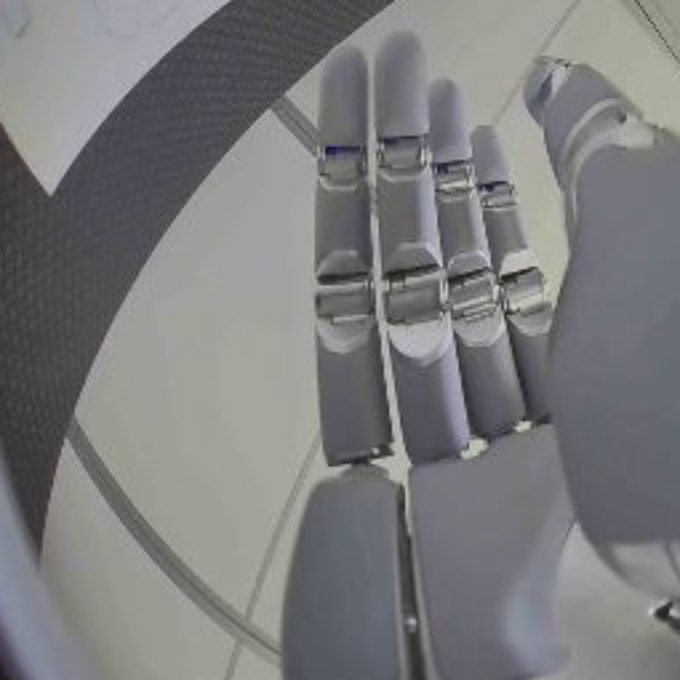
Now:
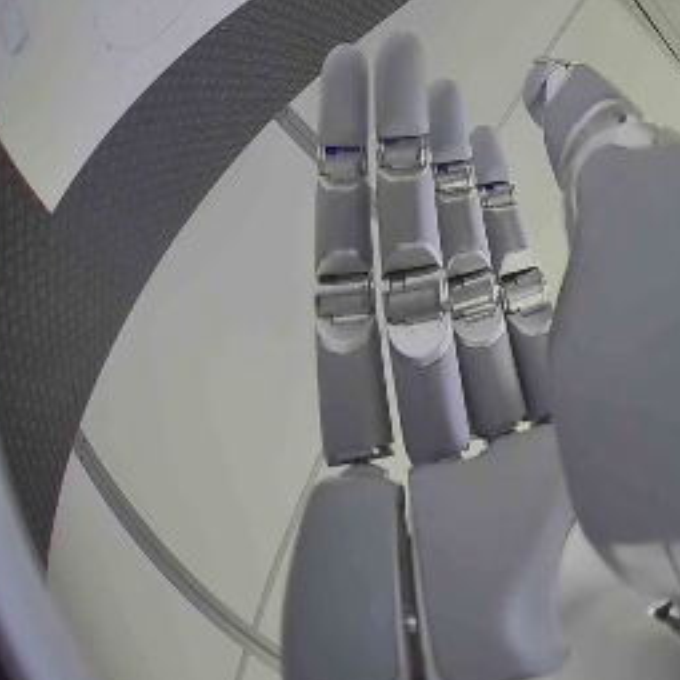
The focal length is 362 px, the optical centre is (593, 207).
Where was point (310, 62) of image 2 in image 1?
[307, 52]
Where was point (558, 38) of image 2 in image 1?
[556, 33]
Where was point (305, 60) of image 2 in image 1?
[302, 49]
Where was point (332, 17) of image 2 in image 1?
[328, 7]
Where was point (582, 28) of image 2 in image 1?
[580, 23]
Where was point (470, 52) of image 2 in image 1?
[467, 45]
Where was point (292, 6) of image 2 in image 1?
out of view
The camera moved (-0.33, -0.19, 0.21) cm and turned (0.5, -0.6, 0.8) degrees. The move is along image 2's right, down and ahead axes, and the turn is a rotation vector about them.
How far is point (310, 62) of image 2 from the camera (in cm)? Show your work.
Match in image 1: (307, 52)
Lens distortion: too large to triangulate
Estimated depth ~ 24.8 cm
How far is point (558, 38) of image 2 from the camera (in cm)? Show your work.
Match in image 1: (556, 33)
Lens distortion: too large to triangulate
Estimated depth ~ 121.1 cm
